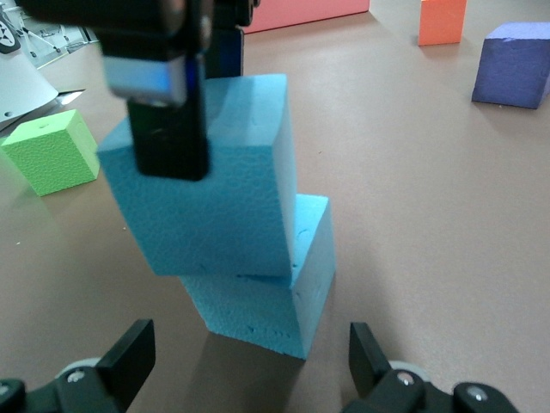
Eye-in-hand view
Please report the distance between the fingertips and the lime-green cube seen at 47,151.

287 mm

Say whether the arm needs to shift left or right to align with the purple cube seen at 510,64.

Right

Is the purple cube seen at 510,64 beyond where the jaws end up after a 70 mm advance along their pointing direction?

Yes

